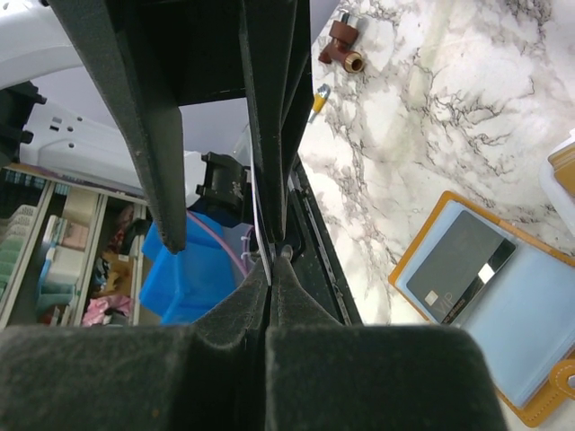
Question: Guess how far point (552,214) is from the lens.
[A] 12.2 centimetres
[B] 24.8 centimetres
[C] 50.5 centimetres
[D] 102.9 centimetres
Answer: B

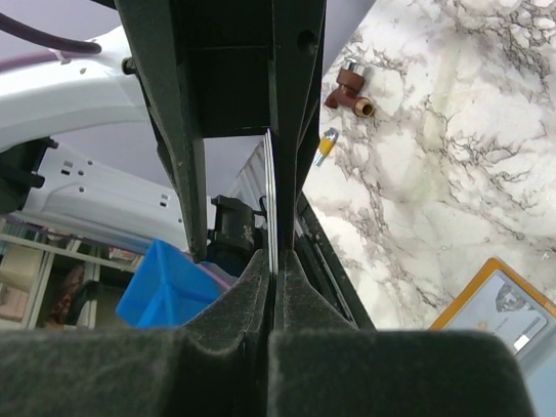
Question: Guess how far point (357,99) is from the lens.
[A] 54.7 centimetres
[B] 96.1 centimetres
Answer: A

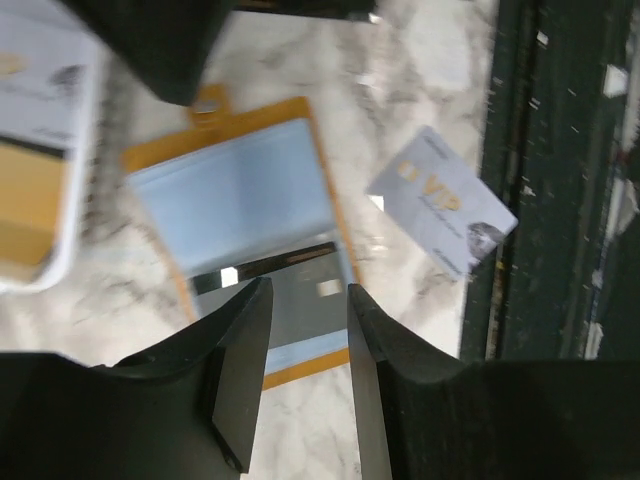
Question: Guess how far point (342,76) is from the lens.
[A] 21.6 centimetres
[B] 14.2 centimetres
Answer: A

